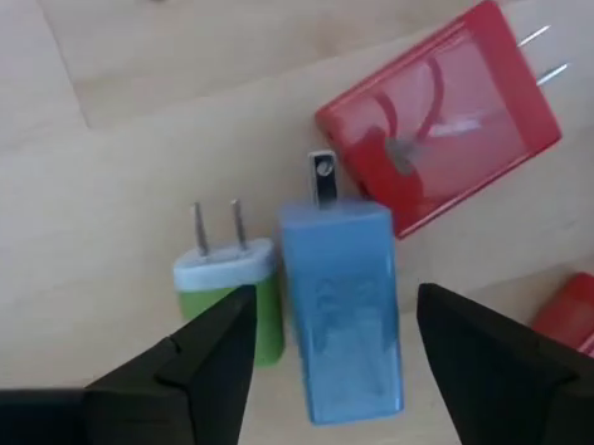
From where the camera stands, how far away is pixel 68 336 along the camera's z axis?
0.15 meters

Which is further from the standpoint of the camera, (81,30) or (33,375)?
(33,375)

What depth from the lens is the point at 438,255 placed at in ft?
0.49

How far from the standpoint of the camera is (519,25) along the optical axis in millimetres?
137

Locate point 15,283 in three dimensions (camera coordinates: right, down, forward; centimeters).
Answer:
(-10.1, 2.2, 14.4)

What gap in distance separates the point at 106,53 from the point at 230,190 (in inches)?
2.35

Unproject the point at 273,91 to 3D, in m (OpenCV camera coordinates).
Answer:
(-0.008, -0.044, 0.137)

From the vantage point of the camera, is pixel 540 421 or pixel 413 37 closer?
pixel 540 421

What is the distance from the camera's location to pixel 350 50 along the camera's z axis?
0.14 meters

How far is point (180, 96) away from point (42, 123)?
0.154 feet

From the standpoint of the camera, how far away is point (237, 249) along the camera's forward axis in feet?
0.44

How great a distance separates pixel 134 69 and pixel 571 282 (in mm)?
174

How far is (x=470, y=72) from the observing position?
10.9cm

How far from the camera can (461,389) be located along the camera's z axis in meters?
0.08

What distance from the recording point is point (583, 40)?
0.14 meters

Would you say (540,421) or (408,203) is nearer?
(540,421)

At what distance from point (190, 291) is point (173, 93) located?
0.07m
